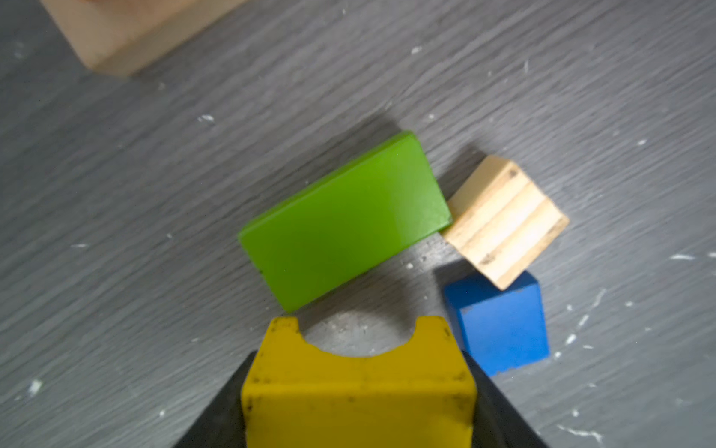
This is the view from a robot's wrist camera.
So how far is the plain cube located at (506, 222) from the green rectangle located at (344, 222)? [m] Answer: Somewhere around 0.050 m.
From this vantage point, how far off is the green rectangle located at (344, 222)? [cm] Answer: 8.7 cm, roughly.
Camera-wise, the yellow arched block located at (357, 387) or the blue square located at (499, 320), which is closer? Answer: The yellow arched block is closer to the camera.
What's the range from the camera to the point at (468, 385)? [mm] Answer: The camera is 74 mm from the point at (468, 385).
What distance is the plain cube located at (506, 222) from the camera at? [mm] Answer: Depth: 90 mm.
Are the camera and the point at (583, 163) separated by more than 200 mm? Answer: No
